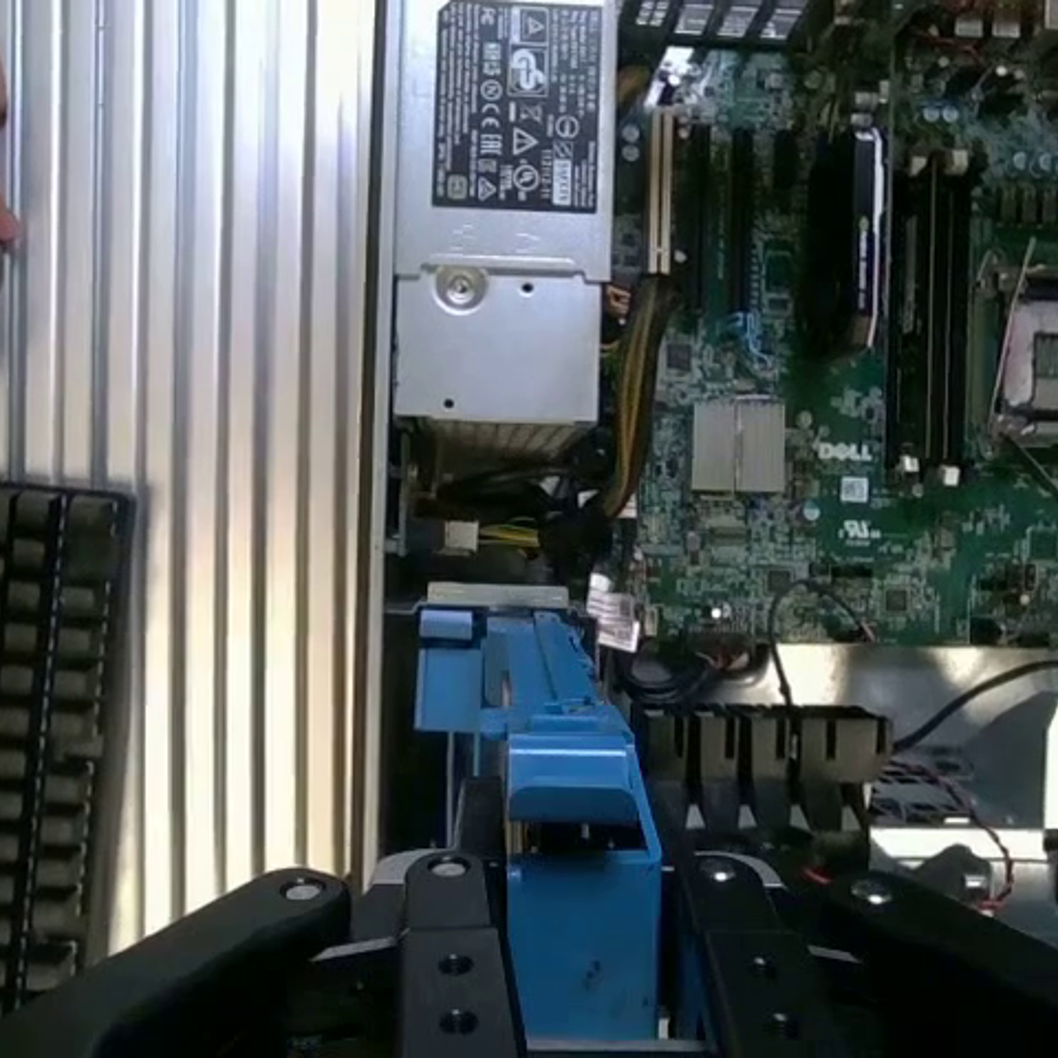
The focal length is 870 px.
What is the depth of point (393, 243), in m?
0.263
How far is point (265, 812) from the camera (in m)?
0.438
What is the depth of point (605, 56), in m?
0.265
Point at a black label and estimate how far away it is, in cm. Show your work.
Pixel: (521, 65)
Endpoints: (437, 103), (600, 109)
Span in pixels = √((600 − 437)² + (109 − 103)²) = 163 px
Real span ≈ 5.0 cm
Distance from the camera = focal length × real span / span in pixels = 870 × 5.0 / 163 = 26.7 cm
